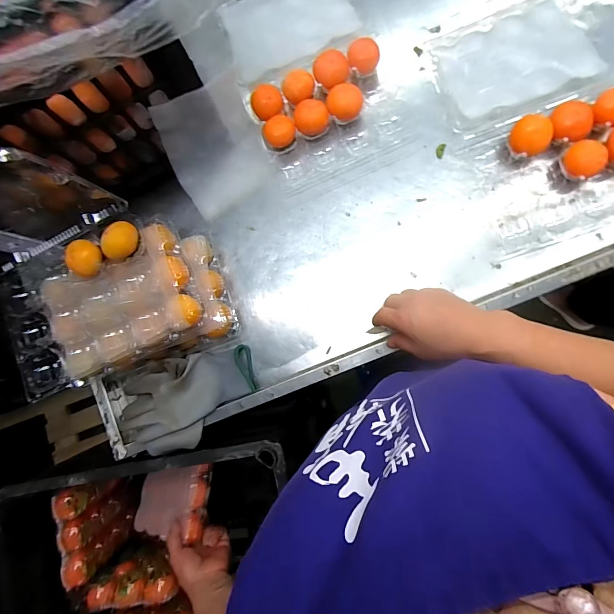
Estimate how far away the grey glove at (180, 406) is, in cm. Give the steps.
Opposite edges: (120, 416), (257, 387)
True size ≈ 20.6 cm
Size in pixels = √((257 - 120)² + (416 - 387)²) = 140 px
Focal length ≈ 350 px
Distance = focal length × true size / size in pixels = 350 × 20.6 / 140 = 51.5 cm
